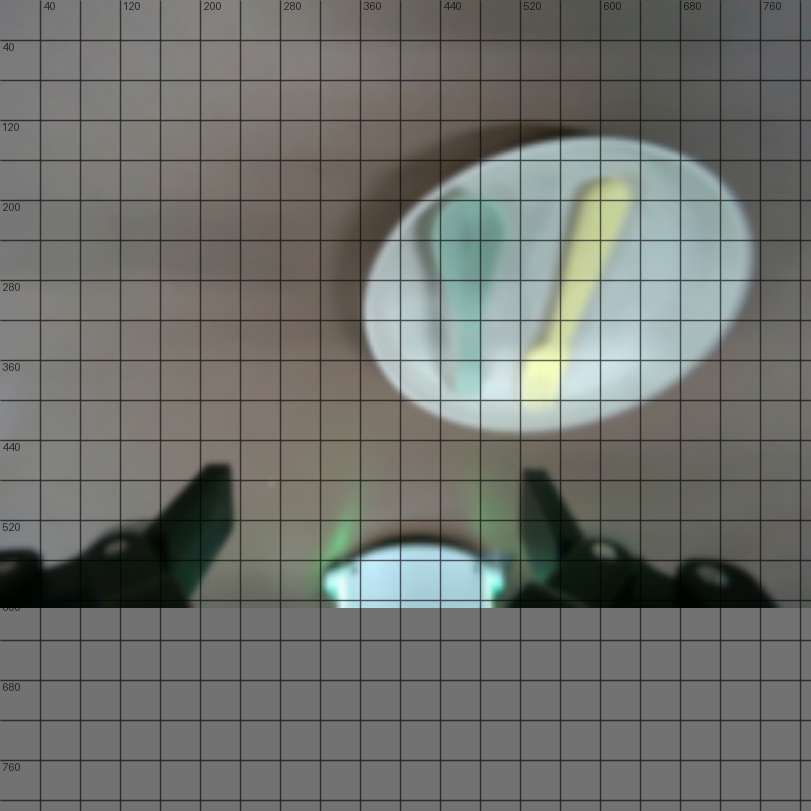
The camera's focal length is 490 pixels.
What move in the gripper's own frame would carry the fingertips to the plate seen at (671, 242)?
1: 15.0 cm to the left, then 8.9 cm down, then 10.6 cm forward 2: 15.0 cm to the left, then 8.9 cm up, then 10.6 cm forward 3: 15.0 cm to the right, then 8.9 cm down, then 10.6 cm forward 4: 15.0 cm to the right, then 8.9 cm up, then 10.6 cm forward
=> 4
